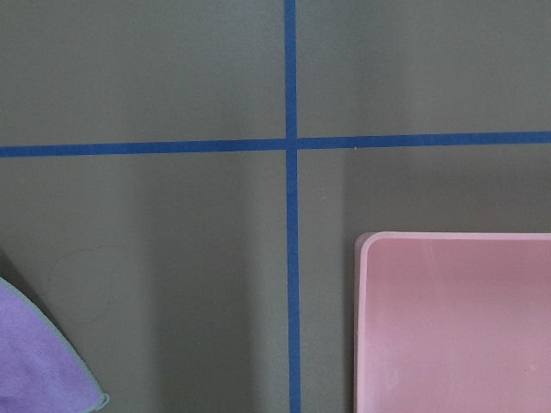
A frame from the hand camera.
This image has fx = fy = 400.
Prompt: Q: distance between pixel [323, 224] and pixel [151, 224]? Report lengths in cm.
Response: 15.8

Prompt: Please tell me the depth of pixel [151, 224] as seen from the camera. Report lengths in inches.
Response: 14.5

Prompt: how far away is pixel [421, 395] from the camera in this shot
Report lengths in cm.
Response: 35.0

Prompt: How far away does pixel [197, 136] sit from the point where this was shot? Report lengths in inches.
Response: 14.3

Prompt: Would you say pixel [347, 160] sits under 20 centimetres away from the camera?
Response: no

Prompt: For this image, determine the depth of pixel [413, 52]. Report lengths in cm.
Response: 34.7

